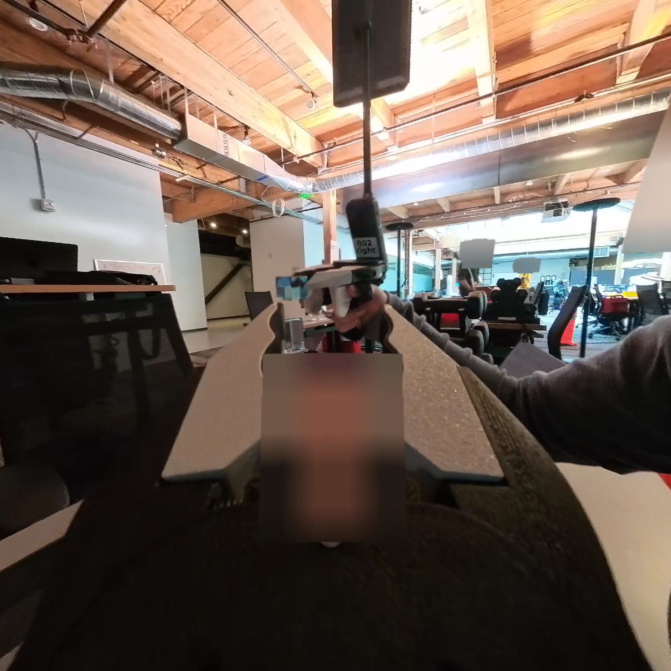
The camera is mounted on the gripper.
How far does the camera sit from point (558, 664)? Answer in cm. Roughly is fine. 4cm or so.
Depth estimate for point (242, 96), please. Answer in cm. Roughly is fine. Depth: 324cm.
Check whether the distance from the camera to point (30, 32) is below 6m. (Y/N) Y
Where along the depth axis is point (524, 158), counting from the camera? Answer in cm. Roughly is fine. Maybe 357cm.
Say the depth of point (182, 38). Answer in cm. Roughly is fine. That's 264cm.
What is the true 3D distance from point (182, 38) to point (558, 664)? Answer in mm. The distance is about 4118mm.
